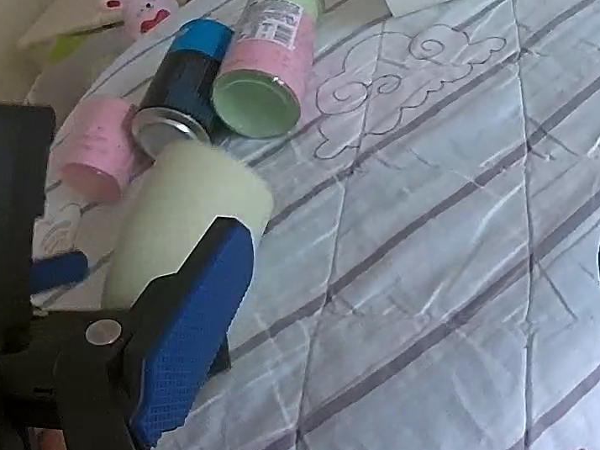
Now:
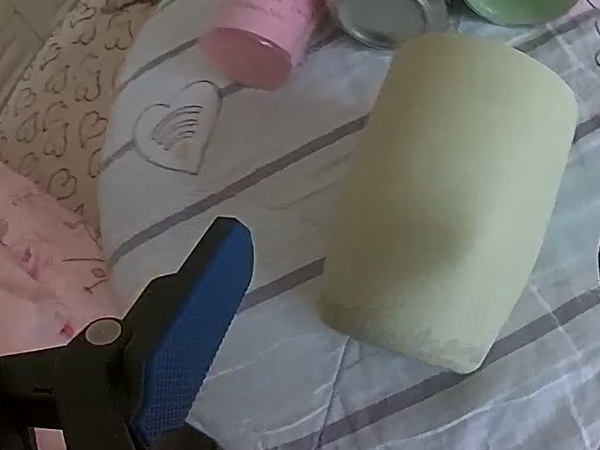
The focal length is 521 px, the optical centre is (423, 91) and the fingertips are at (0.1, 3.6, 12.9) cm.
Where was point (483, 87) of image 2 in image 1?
[163, 189]
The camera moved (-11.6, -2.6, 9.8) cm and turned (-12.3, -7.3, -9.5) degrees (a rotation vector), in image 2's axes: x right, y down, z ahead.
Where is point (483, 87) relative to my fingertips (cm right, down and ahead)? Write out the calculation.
Same point in image 1: (163, 189)
Lens distortion: too large to triangulate
Estimated depth ≈ 16.9 cm
Right of the camera = (x - centre x) × depth / focal length = (483 - 423) × 16.9 / 521 = 1.9 cm
Down from the camera = (y - centre y) × depth / focal length = (87 - 91) × 16.9 / 521 = -0.1 cm
From the fingertips = (right, down, depth) - fingertips = (1.9, -0.1, 16.9) - (0.1, 3.6, 12.9) = (1.8, -3.7, 4.0) cm
Between the fingers? no
